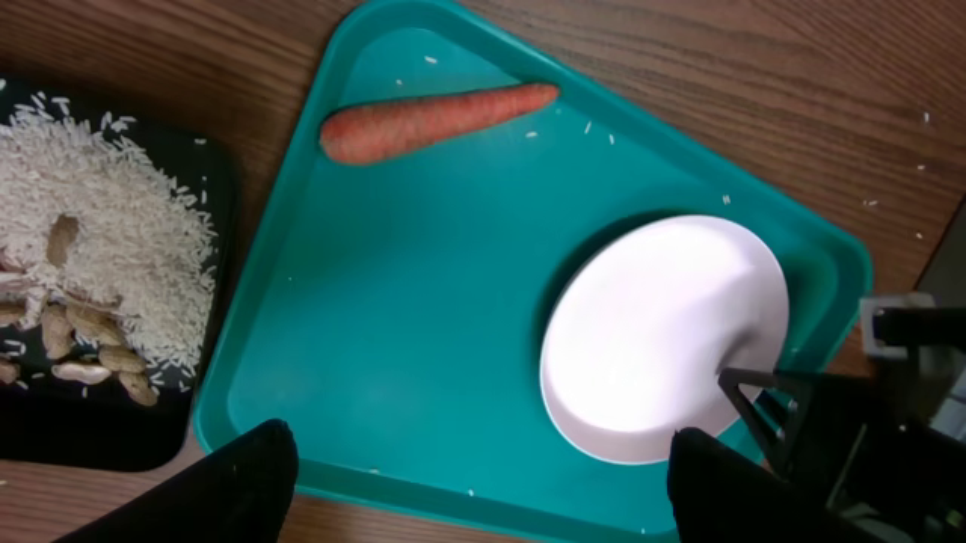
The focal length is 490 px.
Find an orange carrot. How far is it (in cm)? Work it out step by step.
Location: (381, 130)
Opposite edges: (320, 141), (541, 107)
Size in the image = √((541 - 320)² + (141 - 107)²) = 224 px
Physical size ≈ 11.7 cm
Distance = focal length · physical size / size in the image = 490 · 11.7 / 224 = 25.6 cm
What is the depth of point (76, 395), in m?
0.273
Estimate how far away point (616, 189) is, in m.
0.307
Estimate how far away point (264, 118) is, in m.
0.254
